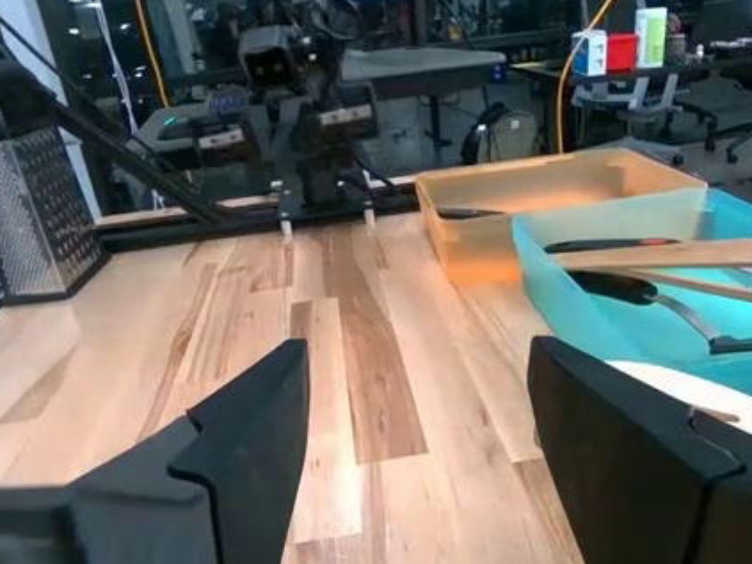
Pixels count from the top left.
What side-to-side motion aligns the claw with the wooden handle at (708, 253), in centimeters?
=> 19 cm right to line up with the wooden handle at (708, 253).
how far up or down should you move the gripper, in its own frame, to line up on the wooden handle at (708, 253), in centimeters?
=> The TCP, moving up or down in the end effector's frame to center on the wooden handle at (708, 253), needs to go 6 cm down.
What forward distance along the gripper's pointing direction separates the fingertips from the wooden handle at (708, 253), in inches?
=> Still 9 in.
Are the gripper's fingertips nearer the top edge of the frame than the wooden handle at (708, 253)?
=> No.
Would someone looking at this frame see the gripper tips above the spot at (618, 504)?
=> Yes.
